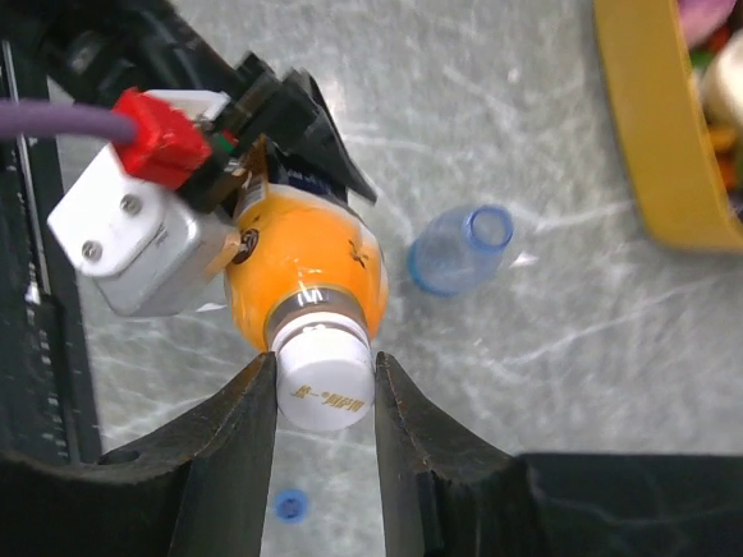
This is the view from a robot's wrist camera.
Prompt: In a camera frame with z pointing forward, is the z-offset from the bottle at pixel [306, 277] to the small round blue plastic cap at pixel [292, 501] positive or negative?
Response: positive

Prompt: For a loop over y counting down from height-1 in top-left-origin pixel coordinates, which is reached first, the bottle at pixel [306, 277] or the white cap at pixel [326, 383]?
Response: the white cap

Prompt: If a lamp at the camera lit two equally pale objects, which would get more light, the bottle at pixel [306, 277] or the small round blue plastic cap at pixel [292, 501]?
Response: the bottle

